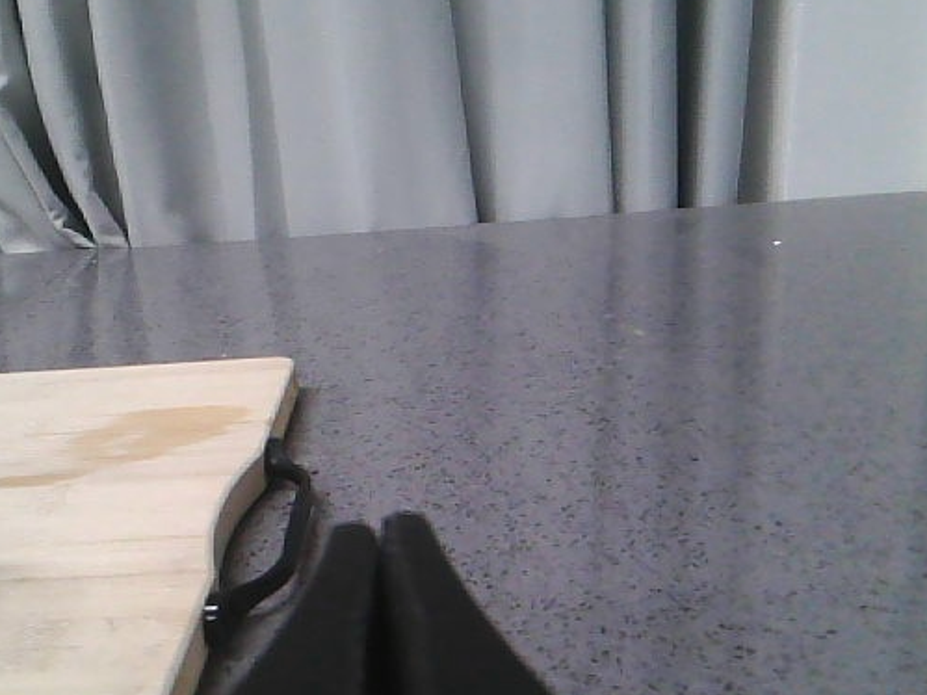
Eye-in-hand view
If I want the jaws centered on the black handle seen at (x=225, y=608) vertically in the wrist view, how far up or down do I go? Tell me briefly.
9.7 cm down in the tool frame.
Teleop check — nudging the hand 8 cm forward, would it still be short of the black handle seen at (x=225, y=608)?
yep
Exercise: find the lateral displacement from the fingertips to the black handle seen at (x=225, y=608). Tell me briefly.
4.6 cm to the left, approximately.
